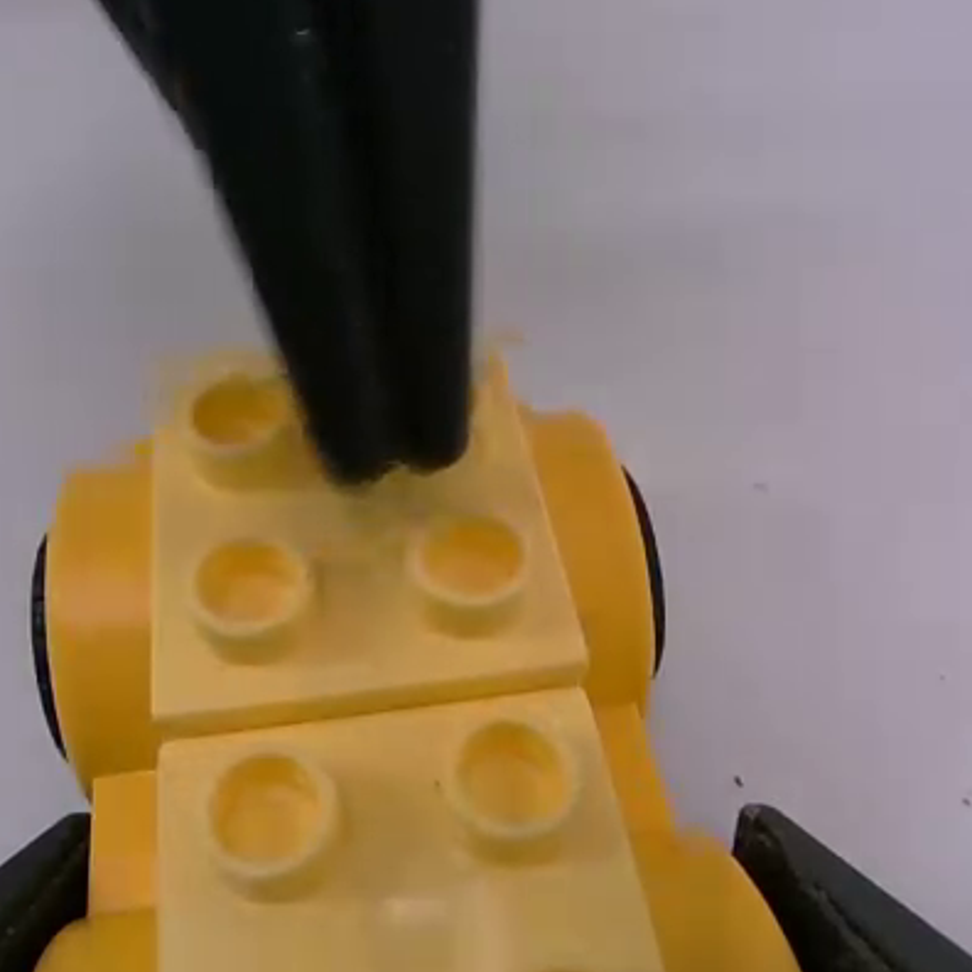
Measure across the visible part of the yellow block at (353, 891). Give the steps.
Physical span ≈ 3.2 cm
Edge pixels: (160, 891), (641, 891)
Apparent span = 641 - 160 = 481 px
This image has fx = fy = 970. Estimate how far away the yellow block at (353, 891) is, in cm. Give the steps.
Depth = focal length · physical span / apparent span = 970 · 3.2 / 481 = 6.5 cm
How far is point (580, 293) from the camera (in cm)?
15.5
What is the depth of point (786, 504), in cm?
13.1
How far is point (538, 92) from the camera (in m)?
0.189
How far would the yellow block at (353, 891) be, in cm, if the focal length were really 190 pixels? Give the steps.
Depth = focal length · physical span / apparent span = 190 · 3.2 / 481 = 1.3 cm
